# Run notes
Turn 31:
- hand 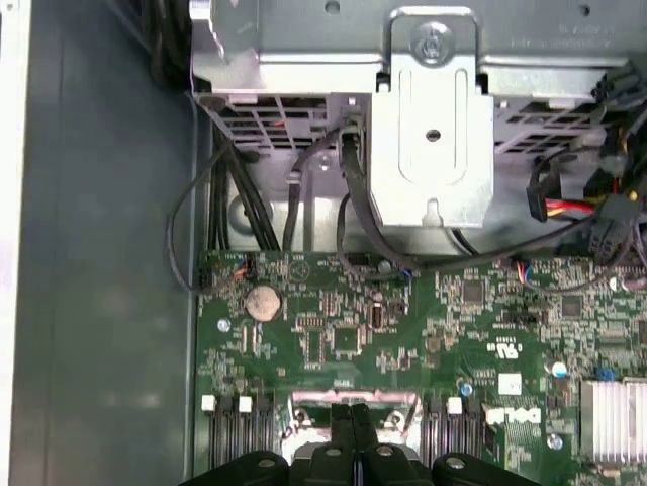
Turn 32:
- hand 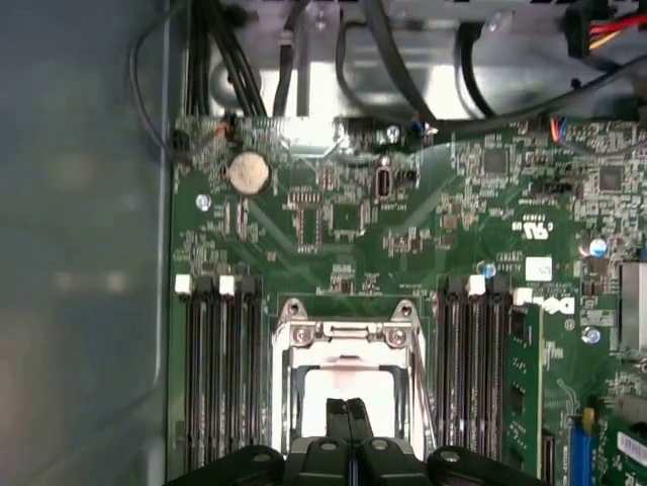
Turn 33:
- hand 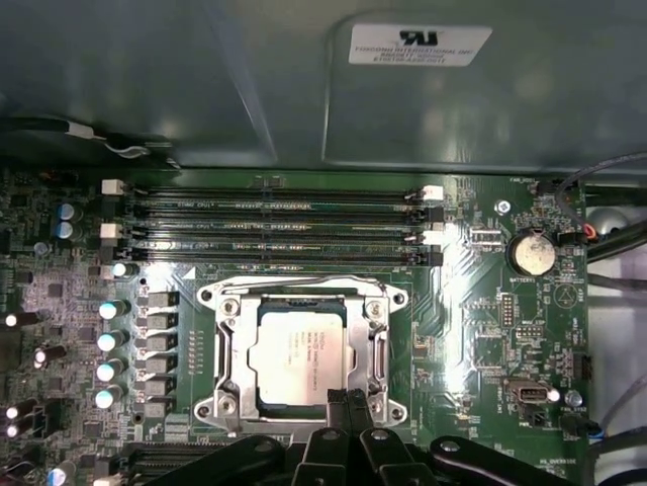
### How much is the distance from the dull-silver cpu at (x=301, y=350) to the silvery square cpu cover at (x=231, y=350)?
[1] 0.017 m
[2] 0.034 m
2

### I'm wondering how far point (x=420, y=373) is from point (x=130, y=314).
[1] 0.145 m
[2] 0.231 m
1

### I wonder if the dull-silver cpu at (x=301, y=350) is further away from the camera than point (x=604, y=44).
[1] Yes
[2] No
1

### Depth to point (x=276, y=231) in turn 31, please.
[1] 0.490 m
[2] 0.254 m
2

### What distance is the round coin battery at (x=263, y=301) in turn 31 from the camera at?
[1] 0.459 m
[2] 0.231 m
2

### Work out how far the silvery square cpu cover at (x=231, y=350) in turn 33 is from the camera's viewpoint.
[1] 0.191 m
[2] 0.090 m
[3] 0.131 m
1

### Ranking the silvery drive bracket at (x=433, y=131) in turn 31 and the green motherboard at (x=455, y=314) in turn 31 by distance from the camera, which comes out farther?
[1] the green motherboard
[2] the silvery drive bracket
1

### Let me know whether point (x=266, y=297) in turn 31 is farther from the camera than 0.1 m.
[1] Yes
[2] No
1

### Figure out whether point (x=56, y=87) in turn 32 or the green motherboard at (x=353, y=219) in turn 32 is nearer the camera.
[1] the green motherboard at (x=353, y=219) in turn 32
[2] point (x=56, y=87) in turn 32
2

